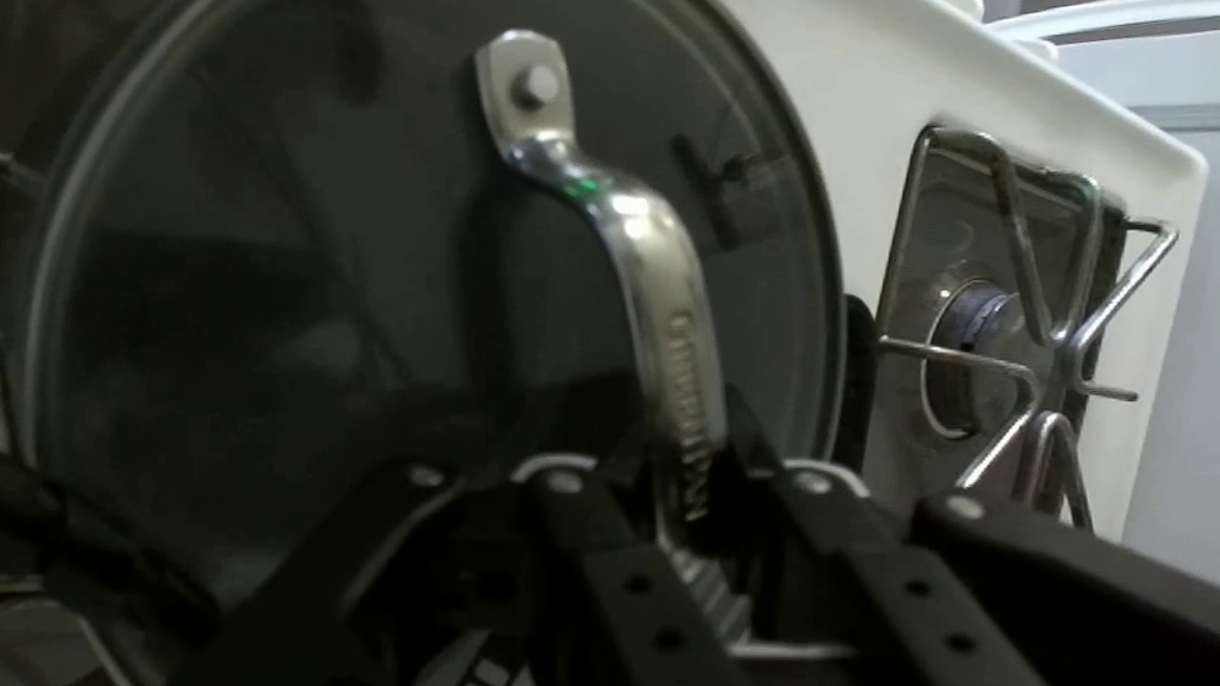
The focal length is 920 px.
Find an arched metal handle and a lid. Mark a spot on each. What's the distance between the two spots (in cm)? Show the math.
Arched metal handle: pixel (525, 89), depth ≈ 16.6 cm
Lid: pixel (325, 304), depth ≈ 16.9 cm
Offset across the image ≈ 5.3 cm
Depth offset = 16.9 - 16.6 = 0.3 cm
Straight-line distance = sqrt(offset across the image^2 + depth offset^2) = sqrt(5.3^2 + 0.3^2) = 5.3 cm
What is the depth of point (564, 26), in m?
0.179
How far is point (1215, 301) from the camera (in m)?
0.595
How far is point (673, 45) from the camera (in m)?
0.189
